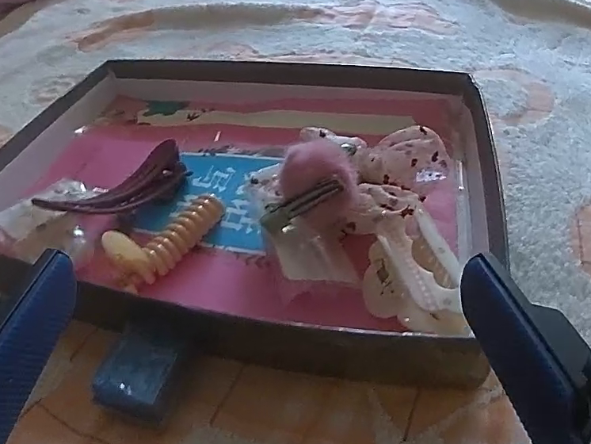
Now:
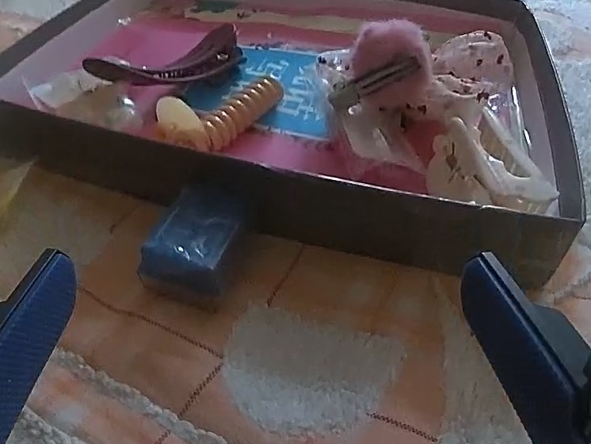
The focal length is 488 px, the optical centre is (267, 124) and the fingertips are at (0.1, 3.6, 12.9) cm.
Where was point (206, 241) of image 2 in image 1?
[147, 377]
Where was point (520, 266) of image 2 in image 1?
[450, 375]
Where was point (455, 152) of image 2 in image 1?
[385, 267]
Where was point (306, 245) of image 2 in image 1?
[246, 364]
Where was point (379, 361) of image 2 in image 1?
out of view
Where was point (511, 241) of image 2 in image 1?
[435, 358]
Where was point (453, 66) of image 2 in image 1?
[389, 168]
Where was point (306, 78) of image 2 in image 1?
[248, 189]
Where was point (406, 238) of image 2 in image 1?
[336, 358]
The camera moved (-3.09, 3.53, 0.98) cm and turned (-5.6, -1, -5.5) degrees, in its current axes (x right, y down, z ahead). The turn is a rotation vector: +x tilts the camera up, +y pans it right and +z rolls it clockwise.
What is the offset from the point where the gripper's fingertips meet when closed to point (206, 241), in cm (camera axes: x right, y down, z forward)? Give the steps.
Match in image 1: (147, 377)
Lens distortion: too large to triangulate
Estimated depth ≈ 16.6 cm
Right of the camera = (x - centre x) × depth / focal length = (206 - 267) × 16.6 / 488 = -2.1 cm
Down from the camera = (y - centre y) × depth / focal length = (241 - 124) × 16.6 / 488 = 4.0 cm
From the fingertips = (right, down, depth) - fingertips = (-2.1, 4.0, 16.6) - (0.1, 3.6, 12.9) = (-2.2, 0.4, 3.7) cm
Between the fingers? no
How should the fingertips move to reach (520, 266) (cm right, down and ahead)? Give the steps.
Match in image 1: (450, 375)
Lens distortion: too large to triangulate
Estimated depth ≈ 16.3 cm
Right of the camera ≈ 9.7 cm
Down from the camera ≈ 5.4 cm
From the fingertips = (right, down, depth) - fingertips = (9.7, 5.4, 16.3) - (0.1, 3.6, 12.9) = (9.6, 1.8, 3.4) cm
Between the fingers? no
